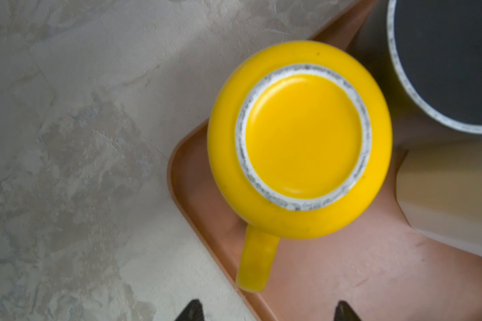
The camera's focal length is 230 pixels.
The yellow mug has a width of 0.07 m.
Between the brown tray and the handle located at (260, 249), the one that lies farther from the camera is the brown tray.
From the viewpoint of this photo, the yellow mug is 0.09 m away.
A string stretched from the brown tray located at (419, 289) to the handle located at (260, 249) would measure 0.16 m.
